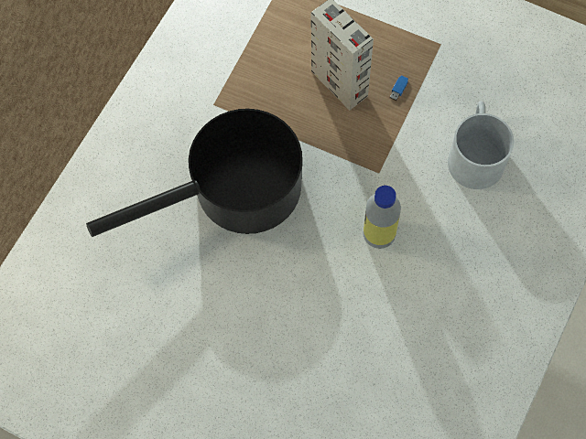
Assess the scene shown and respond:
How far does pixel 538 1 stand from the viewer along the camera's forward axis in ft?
6.83

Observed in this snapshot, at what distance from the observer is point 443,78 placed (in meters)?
1.72

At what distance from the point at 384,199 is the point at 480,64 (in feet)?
1.25

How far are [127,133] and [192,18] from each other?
23.4 cm

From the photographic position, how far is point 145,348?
156.0cm

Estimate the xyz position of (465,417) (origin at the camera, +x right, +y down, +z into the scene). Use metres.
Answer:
(0.247, 0.284, 1.513)

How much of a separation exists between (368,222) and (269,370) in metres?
0.26

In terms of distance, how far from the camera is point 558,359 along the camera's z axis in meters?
2.33

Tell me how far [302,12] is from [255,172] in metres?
0.30

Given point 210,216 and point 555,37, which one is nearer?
point 210,216

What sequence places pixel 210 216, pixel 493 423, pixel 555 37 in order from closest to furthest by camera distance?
pixel 493 423
pixel 210 216
pixel 555 37

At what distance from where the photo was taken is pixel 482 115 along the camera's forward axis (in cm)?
159.9

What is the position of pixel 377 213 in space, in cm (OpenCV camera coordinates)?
(12.1, -0.8, 150.3)

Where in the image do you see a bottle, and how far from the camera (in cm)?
(382, 218), 150.6 cm

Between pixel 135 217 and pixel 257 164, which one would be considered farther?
pixel 257 164

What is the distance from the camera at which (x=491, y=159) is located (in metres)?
1.66

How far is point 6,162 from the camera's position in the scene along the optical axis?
75.05 inches

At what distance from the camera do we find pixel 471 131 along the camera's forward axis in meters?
1.65

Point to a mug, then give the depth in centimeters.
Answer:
[481,148], 166.5 centimeters
